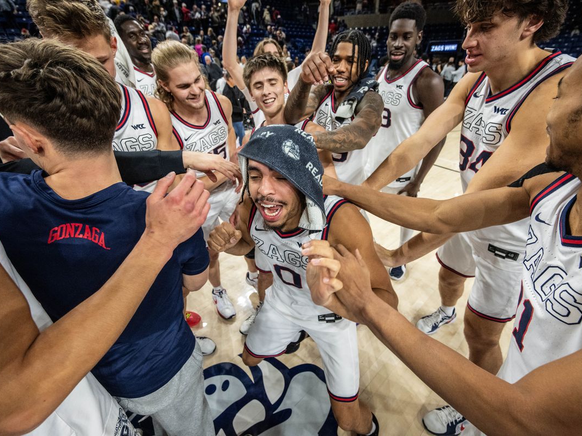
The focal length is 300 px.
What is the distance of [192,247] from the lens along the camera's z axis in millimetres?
1470

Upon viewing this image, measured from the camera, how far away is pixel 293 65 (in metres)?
7.98

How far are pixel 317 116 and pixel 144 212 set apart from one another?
2330 mm

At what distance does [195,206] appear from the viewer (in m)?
1.04

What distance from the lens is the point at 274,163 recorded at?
5.20ft

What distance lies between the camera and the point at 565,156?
1.10 m

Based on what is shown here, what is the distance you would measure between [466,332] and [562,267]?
1.48 m

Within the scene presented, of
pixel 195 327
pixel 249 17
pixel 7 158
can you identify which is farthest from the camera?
pixel 249 17

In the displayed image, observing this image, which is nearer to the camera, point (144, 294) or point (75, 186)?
point (144, 294)

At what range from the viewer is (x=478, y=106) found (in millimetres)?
2160

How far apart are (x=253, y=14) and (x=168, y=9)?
5519 mm

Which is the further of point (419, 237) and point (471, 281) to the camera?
point (471, 281)

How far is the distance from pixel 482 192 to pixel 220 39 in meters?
15.8

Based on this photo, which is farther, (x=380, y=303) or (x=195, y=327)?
(x=195, y=327)

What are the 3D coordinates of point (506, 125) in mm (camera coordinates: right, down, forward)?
(1411, -608, 1914)

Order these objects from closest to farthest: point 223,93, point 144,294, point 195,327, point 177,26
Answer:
point 144,294
point 195,327
point 223,93
point 177,26

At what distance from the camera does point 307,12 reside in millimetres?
21987

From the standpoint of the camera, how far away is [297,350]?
9.33 feet

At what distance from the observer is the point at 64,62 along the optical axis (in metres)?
1.14

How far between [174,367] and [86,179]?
3.37 feet

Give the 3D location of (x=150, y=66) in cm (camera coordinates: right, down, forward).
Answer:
(-210, -226, 445)

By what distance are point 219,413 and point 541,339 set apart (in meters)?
2.25

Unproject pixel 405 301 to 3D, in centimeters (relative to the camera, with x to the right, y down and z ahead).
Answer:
(131, 96, 337)
